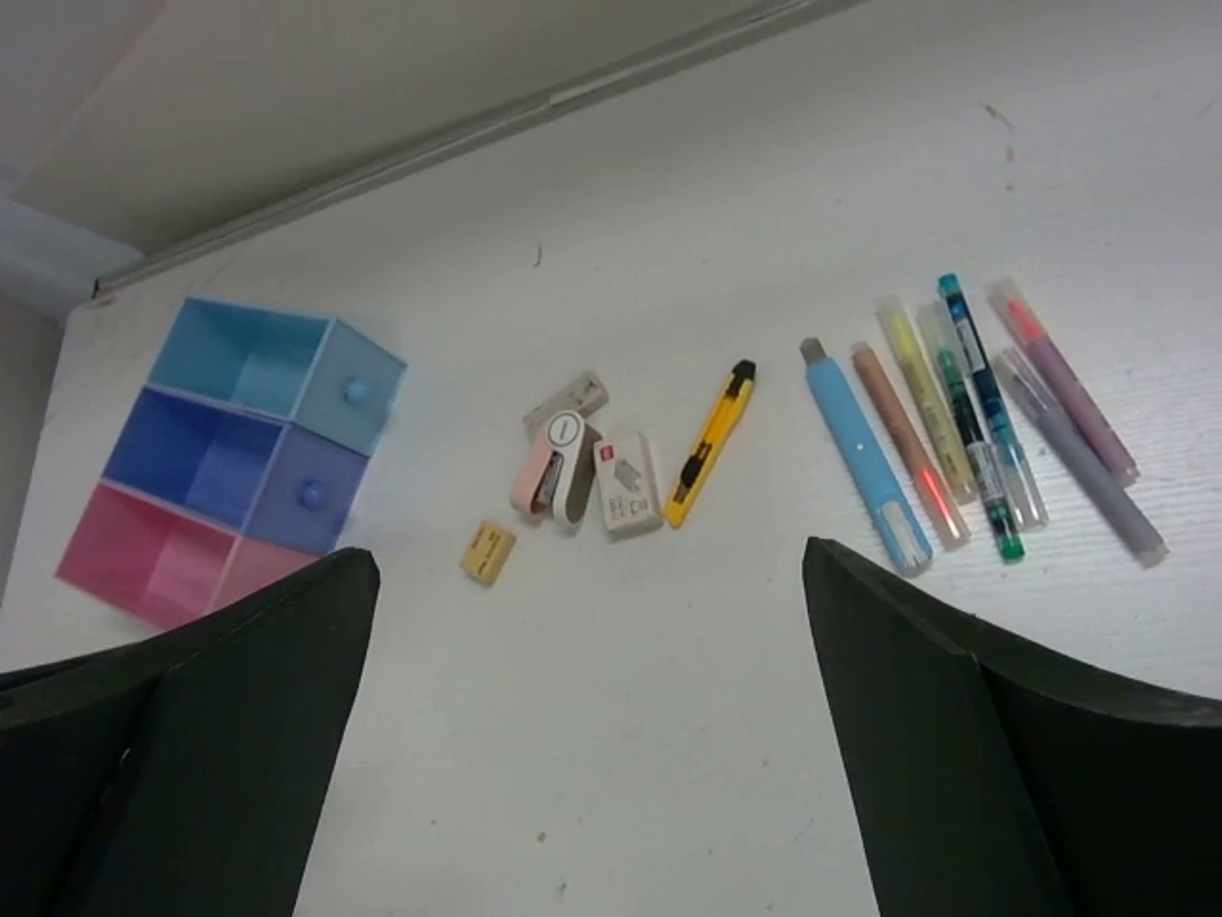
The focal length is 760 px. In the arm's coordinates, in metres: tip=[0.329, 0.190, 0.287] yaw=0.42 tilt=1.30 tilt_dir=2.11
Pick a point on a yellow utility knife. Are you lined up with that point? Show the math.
Yellow utility knife: at (707, 446)
Spot straight below the gripper: (819, 694)
Offset right in the picture ≈ -0.047 m
Offset up in the picture ≈ 0.138 m
Picture right, in the arm's axes = (cos(yaw), sin(yaw)) = (cos(0.42), sin(0.42)) = (0.913, 0.408)
Picture up, in the arm's axes = (-sin(yaw), cos(yaw)) = (-0.408, 0.913)
Move = offset right × picture right + offset up × picture up = -0.047 × (0.913, 0.408) + 0.138 × (-0.408, 0.913) = (-0.099, 0.107) m
New position = tip + move = (0.329, 0.190) + (-0.099, 0.107) = (0.230, 0.297) m
Length of the move = √((-0.099)² + 0.107²) = 0.146 m
Lined up (within 0.02 m)? 0.146 ≥ 0.02, so no
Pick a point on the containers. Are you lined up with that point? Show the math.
Containers: at (289, 480)
Spot straight below the gripper: (819, 694)
Offset right in the picture ≈ -0.304 m
Offset up in the picture ≈ 0.140 m
Picture right, in the arm's axes = (cos(yaw), sin(yaw)) = (cos(0.42), sin(0.42)) = (0.913, 0.408)
Picture up, in the arm's axes = (-sin(yaw), cos(yaw)) = (-0.408, 0.913)
Move = offset right × picture right + offset up × picture up = -0.304 × (0.913, 0.408) + 0.140 × (-0.408, 0.913) = (-0.335, 0.004) m
New position = tip + move = (0.329, 0.190) + (-0.335, 0.004) = (-0.006, 0.194) m
Length of the move = √((-0.335)² + 0.004²) = 0.335 m
Lined up (within 0.02 m)? 0.335 ≥ 0.02, so no
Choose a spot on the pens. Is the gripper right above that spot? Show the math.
Pens: at (863, 461)
Spot straight below the gripper: (819, 694)
Offset right in the picture ≈ 0.037 m
Offset up in the picture ≈ 0.113 m
Picture right, in the arm's axes = (cos(yaw), sin(yaw)) = (cos(0.42), sin(0.42)) = (0.913, 0.408)
Picture up, in the arm's axes = (-sin(yaw), cos(yaw)) = (-0.408, 0.913)
Move = offset right × picture right + offset up × picture up = 0.037 × (0.913, 0.408) + 0.113 × (-0.408, 0.913) = (-0.012, 0.118) m
New position = tip + move = (0.329, 0.190) + (-0.012, 0.118) = (0.317, 0.308) m
Length of the move = √((-0.012)² + 0.118²) = 0.119 m
Lined up (within 0.02 m)? 0.119 ≥ 0.02, so no
